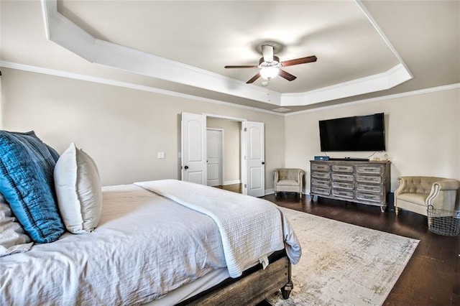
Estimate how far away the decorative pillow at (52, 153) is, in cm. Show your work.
Edges: (45, 143), (56, 162)
Physical size ≈ 17.1 cm
Size in the image = √((56 - 45)² + (162 - 143)²) = 22 px
Focal length ≈ 210 px
Distance = focal length × physical size / size in the image = 210 × 17.1 / 22 = 163.2 cm
